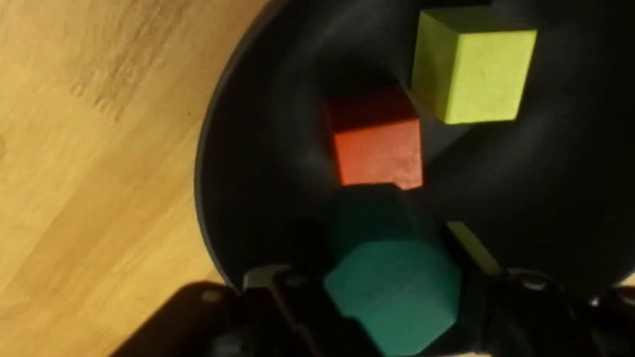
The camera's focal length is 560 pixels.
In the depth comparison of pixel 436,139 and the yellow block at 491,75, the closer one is the yellow block at 491,75.
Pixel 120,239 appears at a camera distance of 259 millimetres.
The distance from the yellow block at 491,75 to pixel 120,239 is 176 millimetres.
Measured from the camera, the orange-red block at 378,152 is 213 millimetres away.
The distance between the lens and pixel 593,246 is 228 millimetres.
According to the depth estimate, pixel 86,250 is 259 millimetres from the camera.
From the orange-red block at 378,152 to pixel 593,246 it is 93 millimetres.
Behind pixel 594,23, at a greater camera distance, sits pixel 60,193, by 32 millimetres.
